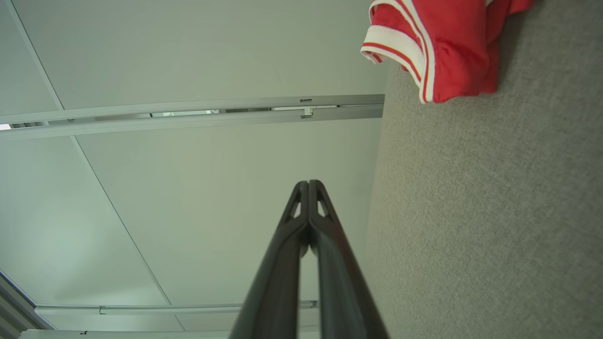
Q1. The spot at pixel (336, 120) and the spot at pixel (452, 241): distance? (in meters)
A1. Around 0.52 m.

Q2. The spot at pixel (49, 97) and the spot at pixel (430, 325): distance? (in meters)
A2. Around 0.93 m.

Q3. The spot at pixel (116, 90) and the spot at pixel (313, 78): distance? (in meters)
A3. Around 0.51 m.

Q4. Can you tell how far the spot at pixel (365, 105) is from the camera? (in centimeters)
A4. The depth is 64 cm.

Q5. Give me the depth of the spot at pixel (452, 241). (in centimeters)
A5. That's 18 cm.

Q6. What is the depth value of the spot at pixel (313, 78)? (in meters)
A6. Around 0.61 m.

